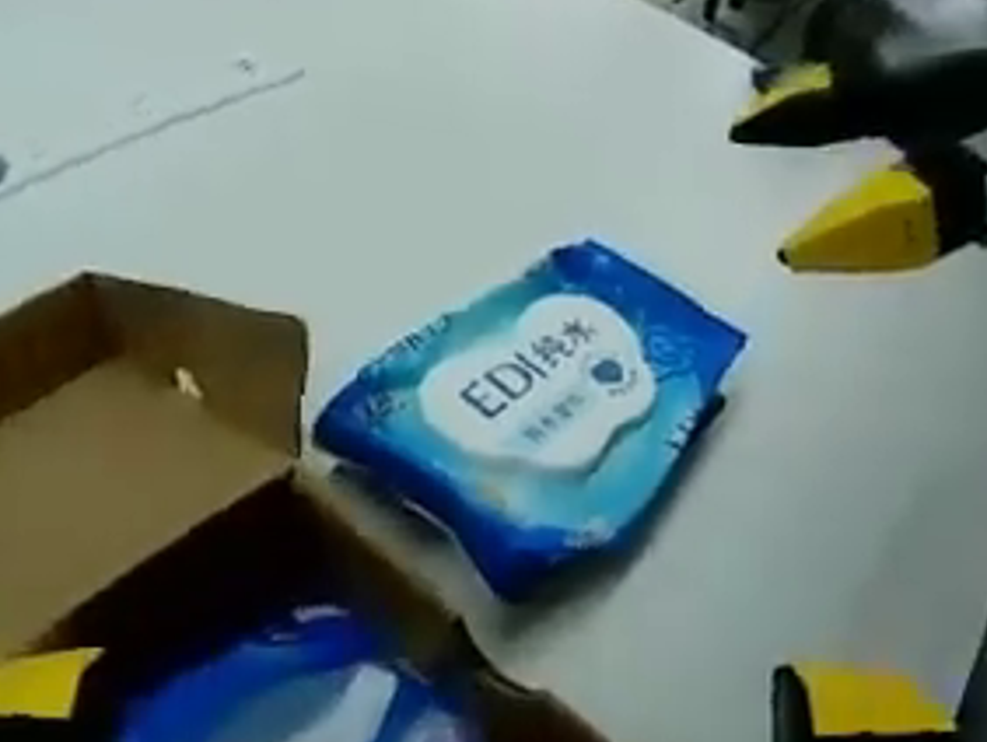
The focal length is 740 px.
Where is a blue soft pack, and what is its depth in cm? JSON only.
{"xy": [540, 411], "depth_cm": 28.8}
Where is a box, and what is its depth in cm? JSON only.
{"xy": [75, 481], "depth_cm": 21.3}
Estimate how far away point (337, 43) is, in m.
0.563
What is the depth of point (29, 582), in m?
0.168
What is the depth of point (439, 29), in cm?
61.1
